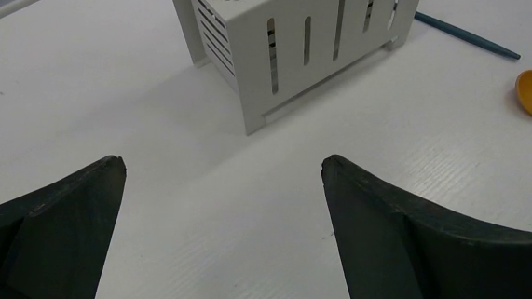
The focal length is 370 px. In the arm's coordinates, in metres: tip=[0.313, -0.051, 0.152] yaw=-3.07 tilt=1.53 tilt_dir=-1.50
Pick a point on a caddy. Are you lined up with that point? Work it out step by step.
Caddy: pixel (308, 14)
Spot straight below the gripper: (259, 260)
Offset right in the picture ≈ 0.053 m
Offset up in the picture ≈ 0.135 m
Picture right, in the arm's axes = (cos(yaw), sin(yaw)) = (cos(-3.07), sin(-3.07)) = (-0.997, -0.072)
Picture up, in the arm's axes = (-sin(yaw), cos(yaw)) = (0.072, -0.997)
Move = offset right · picture right + offset up · picture up = 0.053 · (-0.997, -0.072) + 0.135 · (0.072, -0.997) = (-0.043, -0.138) m
Goal = tip + move = (0.313, -0.051) + (-0.043, -0.138) = (0.270, -0.189) m
Distance to move = √((-0.043)² + (-0.138)²) = 0.145 m
Lined up (within 0.02 m)? 0.145 ≥ 0.02, so no
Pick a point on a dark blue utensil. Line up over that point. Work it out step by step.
Dark blue utensil: pixel (467, 34)
Spot straight below the gripper: (259, 260)
Offset right in the picture ≈ 0.212 m
Offset up in the picture ≈ 0.197 m
Picture right, in the arm's axes = (cos(yaw), sin(yaw)) = (cos(-3.07), sin(-3.07)) = (-0.997, -0.072)
Picture up, in the arm's axes = (-sin(yaw), cos(yaw)) = (0.072, -0.997)
Move = offset right · picture right + offset up · picture up = 0.212 · (-0.997, -0.072) + 0.197 · (0.072, -0.997) = (-0.197, -0.212) m
Goal = tip + move = (0.313, -0.051) + (-0.197, -0.212) = (0.116, -0.263) m
Distance to move = √((-0.197)² + (-0.212)²) = 0.289 m
Lined up to begin with (within 0.02 m)? 0.289 ≥ 0.02, so no
